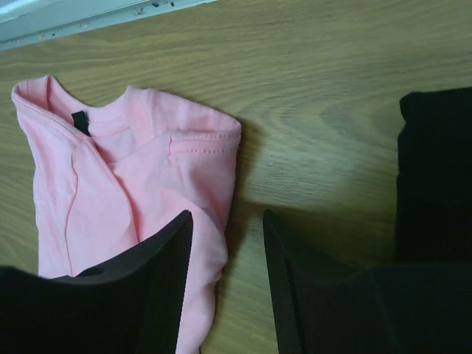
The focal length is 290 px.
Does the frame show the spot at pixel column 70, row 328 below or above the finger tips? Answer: below
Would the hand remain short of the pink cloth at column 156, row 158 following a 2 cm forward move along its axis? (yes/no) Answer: yes
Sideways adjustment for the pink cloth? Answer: 4.3 cm to the left
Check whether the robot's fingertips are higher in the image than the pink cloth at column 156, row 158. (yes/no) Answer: no
